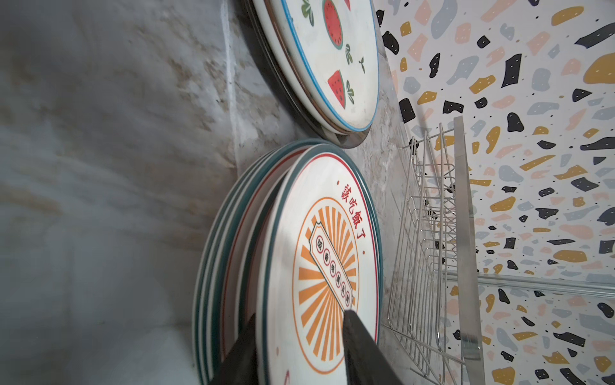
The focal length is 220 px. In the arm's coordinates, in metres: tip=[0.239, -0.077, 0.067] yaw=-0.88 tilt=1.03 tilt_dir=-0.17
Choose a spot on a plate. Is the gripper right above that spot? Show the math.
Plate: pixel (319, 277)
Where the gripper would land: (287, 317)
Offset right in the image ≈ 0.041 m
Offset up in the image ≈ 0.009 m
Image right, in the arm's axes = (cos(yaw), sin(yaw)) = (cos(-0.88), sin(-0.88)) = (0.637, -0.771)
Image up, in the arm's axes = (-sin(yaw), cos(yaw)) = (0.771, 0.637)
Move = offset right · image right + offset up · image up = 0.041 · (0.637, -0.771) + 0.009 · (0.771, 0.637) = (0.033, -0.026) m
Goal = tip + move = (0.239, -0.077) + (0.033, -0.026) = (0.272, -0.103) m
Length of the move = √(0.033² + (-0.026)²) = 0.042 m
Lined up (within 0.02 m)? 0.042 ≥ 0.02, so no
